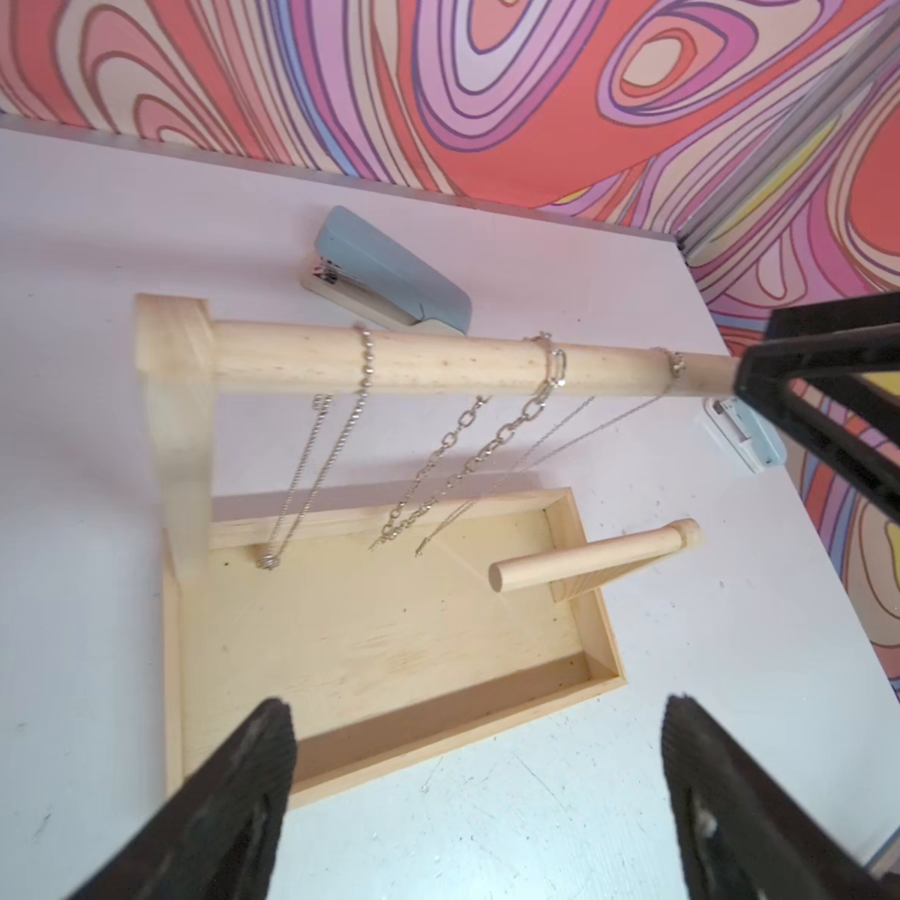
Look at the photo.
Input: Please tell me if, in the camera image, the end effector must shift up or down to be aimed at the long dowel bar at (264,358).
Output: Nudge it up.
Input: How far back from the lens is the long dowel bar at (264,358)? No need to be exact.
Output: I'd estimate 5 in.
